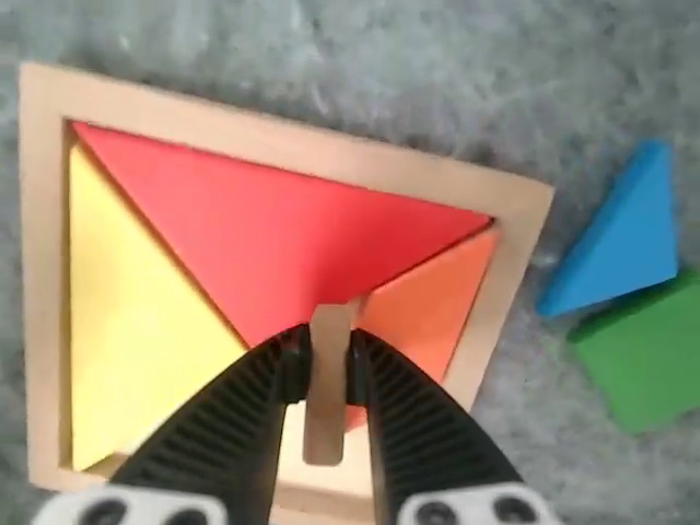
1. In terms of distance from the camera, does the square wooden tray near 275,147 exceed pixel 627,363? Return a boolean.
false
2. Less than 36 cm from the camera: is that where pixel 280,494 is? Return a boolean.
true
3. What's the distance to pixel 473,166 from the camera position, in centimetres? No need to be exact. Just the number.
11
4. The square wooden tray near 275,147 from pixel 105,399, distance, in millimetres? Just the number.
90
